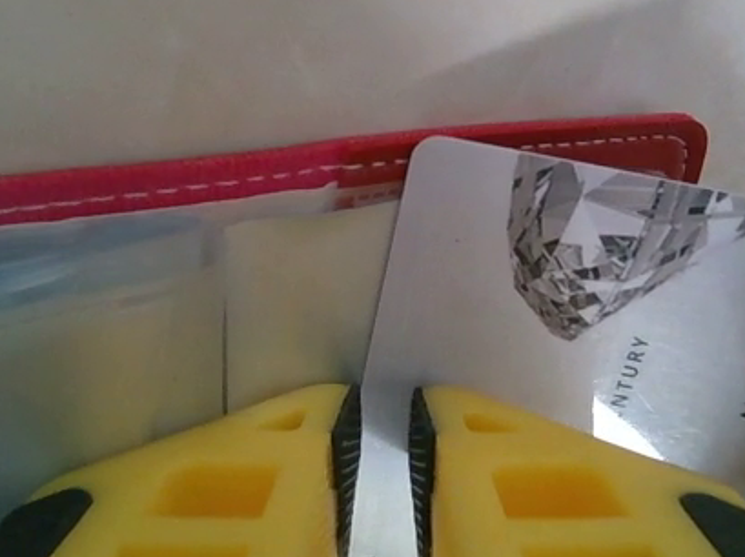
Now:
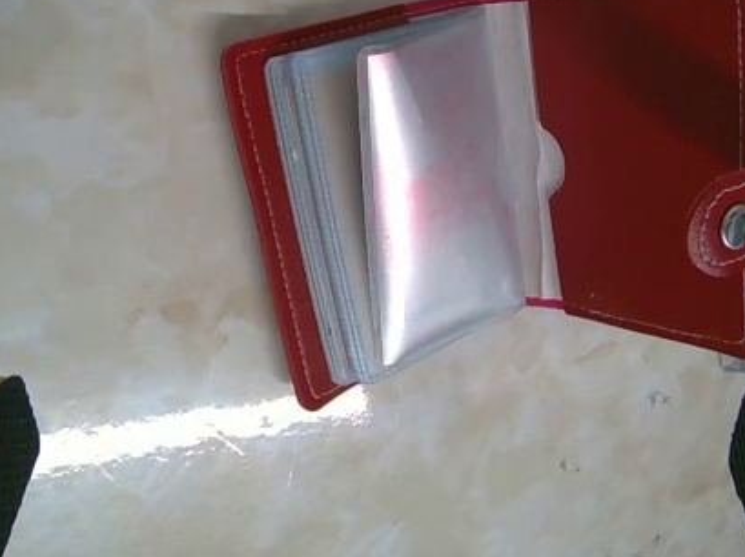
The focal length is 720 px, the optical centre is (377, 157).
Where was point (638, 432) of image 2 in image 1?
hidden
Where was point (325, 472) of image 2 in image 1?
out of view
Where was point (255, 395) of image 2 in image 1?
out of view
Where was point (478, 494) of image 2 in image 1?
out of view
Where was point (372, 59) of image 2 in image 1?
moved
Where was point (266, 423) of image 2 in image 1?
out of view
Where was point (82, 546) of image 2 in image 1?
out of view
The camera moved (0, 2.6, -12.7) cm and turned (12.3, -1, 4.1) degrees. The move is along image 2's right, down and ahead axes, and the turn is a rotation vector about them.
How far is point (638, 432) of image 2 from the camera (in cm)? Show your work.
Match in image 1: hidden, so can't triangulate
Estimated depth ≈ 29.3 cm
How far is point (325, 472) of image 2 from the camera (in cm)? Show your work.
Match in image 1: out of view, so can't triangulate
Estimated depth ≈ 21.8 cm
